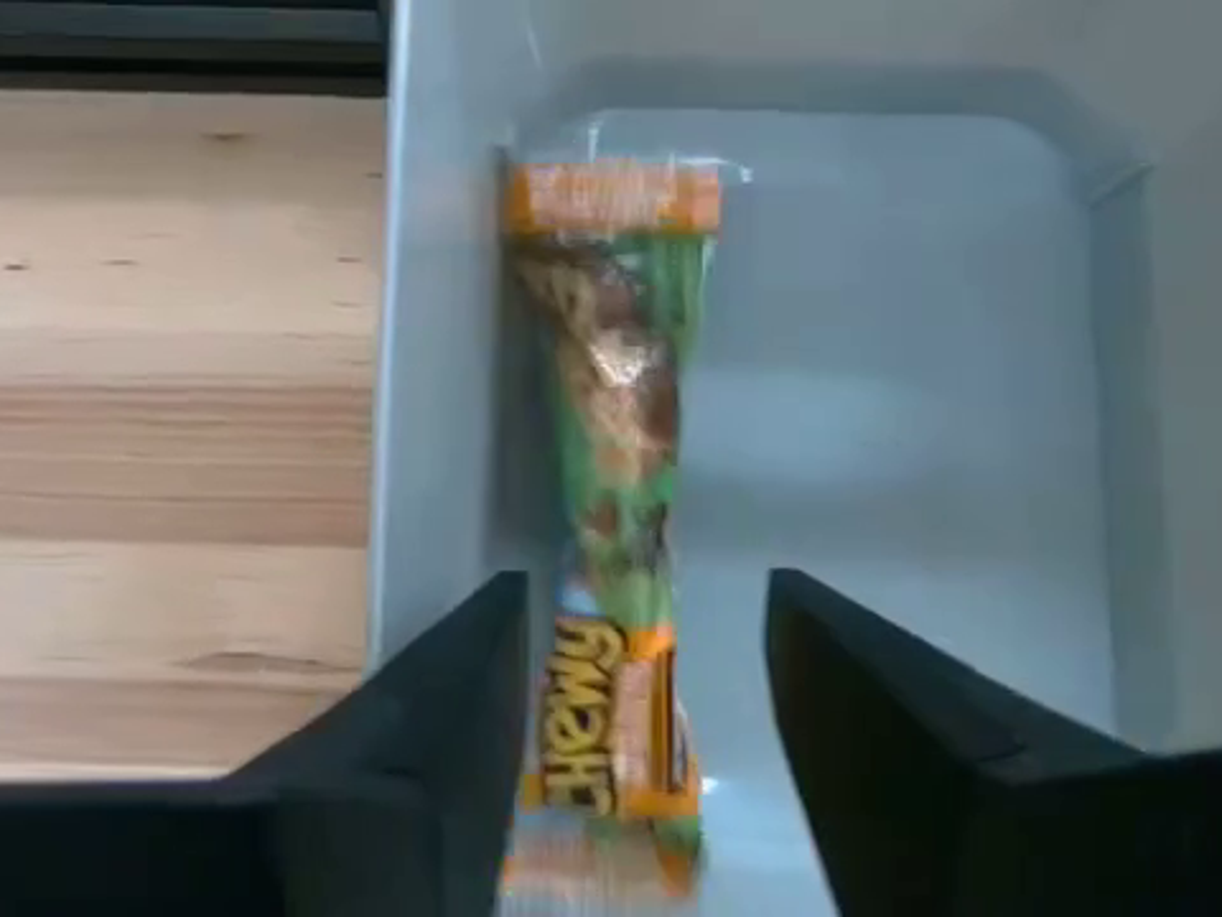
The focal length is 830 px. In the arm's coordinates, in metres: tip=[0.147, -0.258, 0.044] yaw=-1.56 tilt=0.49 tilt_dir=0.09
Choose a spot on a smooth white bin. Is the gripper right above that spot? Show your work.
Smooth white bin: pixel (1167, 383)
Spot straight below the gripper: (647, 600)
Gap right in the picture ≈ 0.104 m
Gap up in the picture ≈ 0.041 m
Picture right, in the arm's axes = (cos(yaw), sin(yaw)) = (cos(-1.56), sin(-1.56)) = (0.011, -1.000)
Picture up, in the arm's axes = (-sin(yaw), cos(yaw)) = (1.000, 0.011)
Move = gap right · picture right + gap up · picture up = 0.104 · (0.011, -1.000) + 0.041 · (1.000, 0.011) = (0.042, -0.104) m
New position = tip + move = (0.147, -0.258) + (0.042, -0.104) = (0.189, -0.362) m
Length of the move = √(0.042² + (-0.104)²) = 0.112 m
Lined up (within 0.02 m)? 0.112 ≥ 0.02, so no
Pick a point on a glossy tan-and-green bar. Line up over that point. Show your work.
Glossy tan-and-green bar: pixel (612, 434)
Spot straight below the gripper: (647, 600)
Gap right in the picture ≈ -0.005 m
Gap up in the picture ≈ 0.022 m
Picture right, in the arm's axes = (cos(yaw), sin(yaw)) = (cos(-1.56), sin(-1.56)) = (0.011, -1.000)
Picture up, in the arm's axes = (-sin(yaw), cos(yaw)) = (1.000, 0.011)
Move = gap right · picture right + gap up · picture up = -0.005 · (0.011, -1.000) + 0.022 · (1.000, 0.011) = (0.022, 0.005) m
New position = tip + move = (0.147, -0.258) + (0.022, 0.005) = (0.169, -0.253) m
Length of the move = √(0.022² + 0.005²) = 0.023 m
Already lined up (within 0.02 m)? 0.023 ≥ 0.02, so no
